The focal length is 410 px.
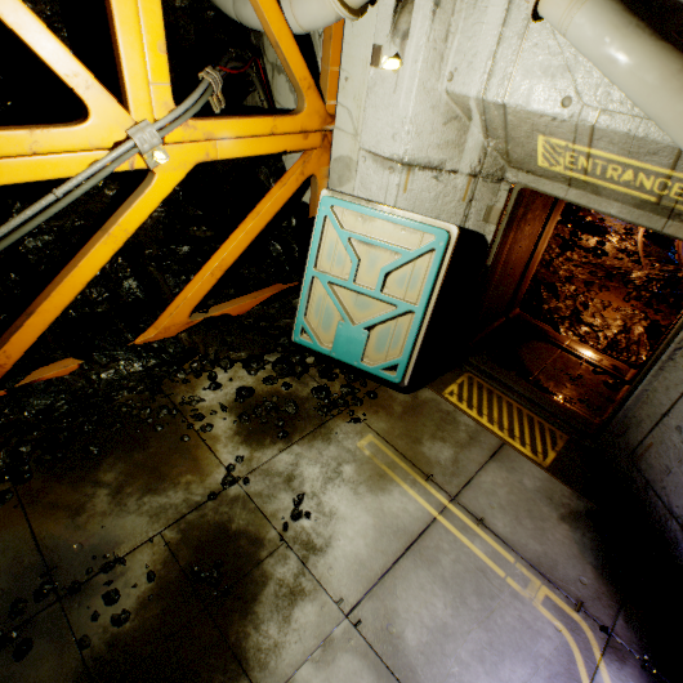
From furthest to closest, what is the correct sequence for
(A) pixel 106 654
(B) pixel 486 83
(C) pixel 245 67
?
(C) pixel 245 67
(B) pixel 486 83
(A) pixel 106 654

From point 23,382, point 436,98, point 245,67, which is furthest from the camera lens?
point 245,67

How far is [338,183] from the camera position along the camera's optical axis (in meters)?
5.66

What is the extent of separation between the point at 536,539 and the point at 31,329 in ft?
17.2

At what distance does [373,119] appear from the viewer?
171 inches

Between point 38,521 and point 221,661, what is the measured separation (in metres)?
1.93

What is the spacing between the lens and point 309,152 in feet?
17.5

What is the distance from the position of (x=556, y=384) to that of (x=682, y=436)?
1.81 m

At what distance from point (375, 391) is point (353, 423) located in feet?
2.04

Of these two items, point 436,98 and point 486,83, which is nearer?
point 486,83

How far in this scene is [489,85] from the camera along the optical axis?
3530 millimetres

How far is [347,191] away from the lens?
18.4ft

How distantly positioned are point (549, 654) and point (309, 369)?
11.6ft

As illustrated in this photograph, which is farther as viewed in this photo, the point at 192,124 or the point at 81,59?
the point at 81,59

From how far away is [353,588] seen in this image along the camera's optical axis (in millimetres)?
3385

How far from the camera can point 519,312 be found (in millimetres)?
6724

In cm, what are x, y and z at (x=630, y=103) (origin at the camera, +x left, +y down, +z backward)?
(-208, -171, -290)

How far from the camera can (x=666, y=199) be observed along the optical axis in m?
3.26

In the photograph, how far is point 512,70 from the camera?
3.36 meters

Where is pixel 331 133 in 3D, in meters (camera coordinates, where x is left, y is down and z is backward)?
(0.13, -2.74, -5.34)

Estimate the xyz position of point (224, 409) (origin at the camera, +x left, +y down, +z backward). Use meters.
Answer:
(1.30, 0.75, -4.63)

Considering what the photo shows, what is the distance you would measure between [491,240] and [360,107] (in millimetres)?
2264

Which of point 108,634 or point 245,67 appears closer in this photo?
point 108,634
